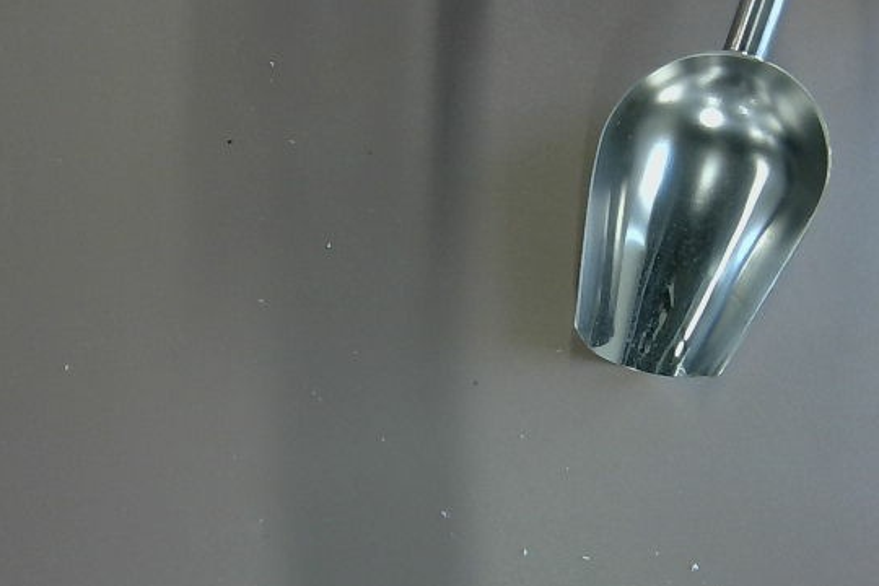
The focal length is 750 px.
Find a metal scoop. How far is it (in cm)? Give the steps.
Location: (704, 235)
Endpoints: (641, 78), (828, 165)
Span in pixels = √((828 - 641)² + (165 - 78)²) = 206 px
Physical span ≈ 8.6 cm
Distance from the camera = focal length × physical span / span in pixels = 750 × 8.6 / 206 = 31.3 cm
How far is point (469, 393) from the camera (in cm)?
36.2
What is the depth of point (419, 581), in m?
0.362
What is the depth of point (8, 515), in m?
0.371
